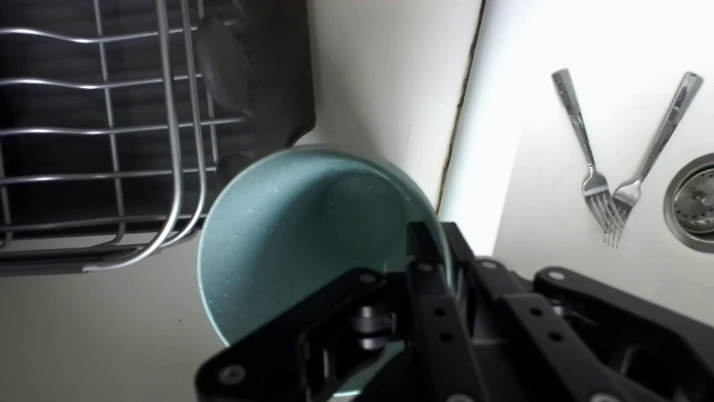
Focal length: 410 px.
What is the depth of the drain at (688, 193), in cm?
46.5
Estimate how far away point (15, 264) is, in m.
0.216
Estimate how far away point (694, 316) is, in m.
0.463
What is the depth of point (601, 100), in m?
0.453
